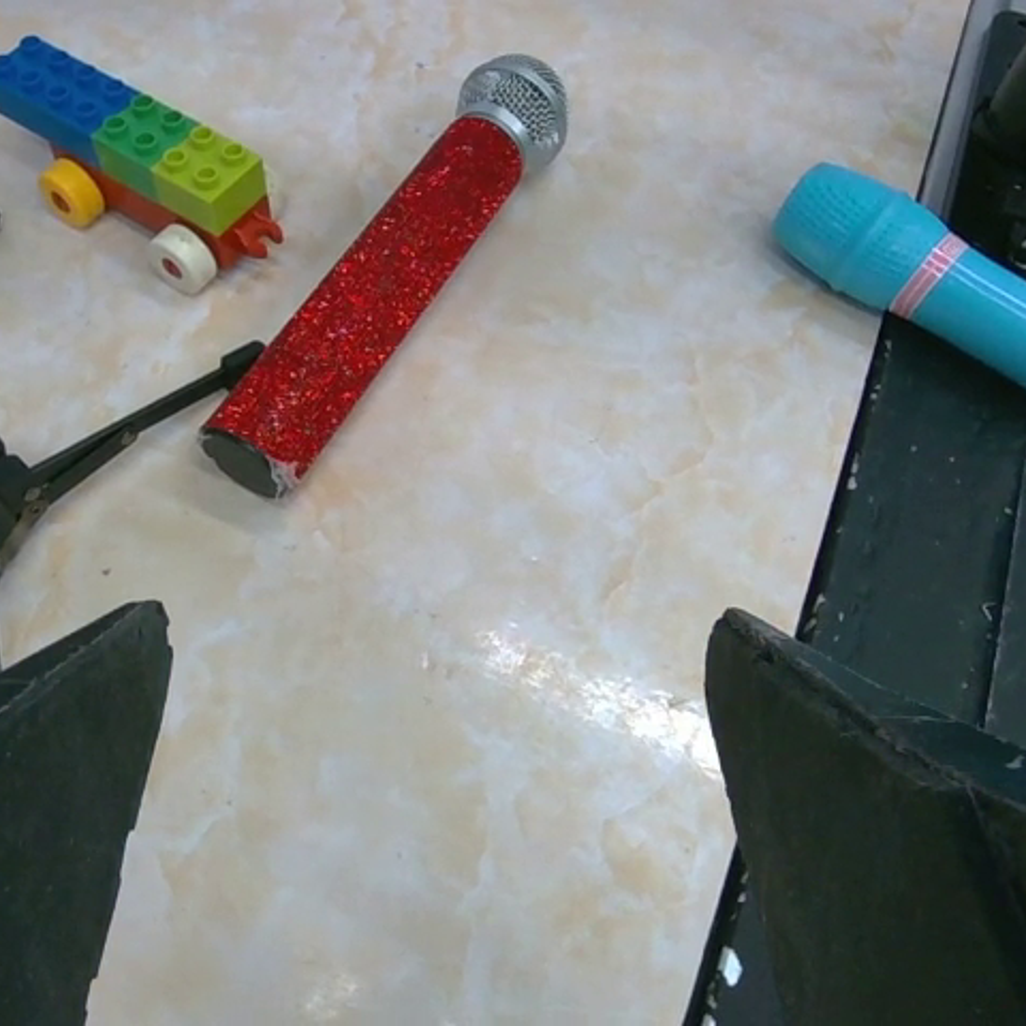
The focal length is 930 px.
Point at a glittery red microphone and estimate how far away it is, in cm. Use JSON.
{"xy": [270, 428], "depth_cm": 31.9}
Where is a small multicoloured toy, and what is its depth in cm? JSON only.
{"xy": [150, 165], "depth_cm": 36.3}
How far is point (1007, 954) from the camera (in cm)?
6.9
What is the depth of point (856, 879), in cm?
9.5
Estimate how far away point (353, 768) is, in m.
0.301
